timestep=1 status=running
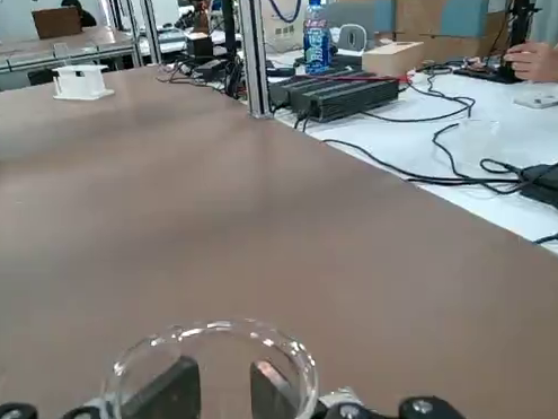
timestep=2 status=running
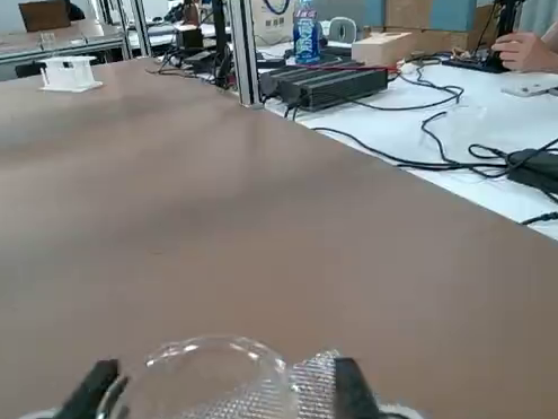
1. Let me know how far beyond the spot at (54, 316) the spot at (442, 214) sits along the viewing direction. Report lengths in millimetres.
123 mm
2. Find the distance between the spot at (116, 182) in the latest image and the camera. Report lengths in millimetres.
703 mm
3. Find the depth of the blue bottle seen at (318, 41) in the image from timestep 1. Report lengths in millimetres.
1426 mm
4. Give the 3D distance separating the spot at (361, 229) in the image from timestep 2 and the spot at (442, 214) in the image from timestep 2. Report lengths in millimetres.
105 mm
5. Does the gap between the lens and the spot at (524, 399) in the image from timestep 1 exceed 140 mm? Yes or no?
yes
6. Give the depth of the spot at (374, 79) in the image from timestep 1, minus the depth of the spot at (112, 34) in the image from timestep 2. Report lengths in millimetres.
-1506 mm
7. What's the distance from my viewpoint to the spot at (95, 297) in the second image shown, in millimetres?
436 mm
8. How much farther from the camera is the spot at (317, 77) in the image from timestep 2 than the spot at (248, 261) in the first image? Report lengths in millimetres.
538 mm
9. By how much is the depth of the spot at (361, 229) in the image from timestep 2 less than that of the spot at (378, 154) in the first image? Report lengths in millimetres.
273 mm
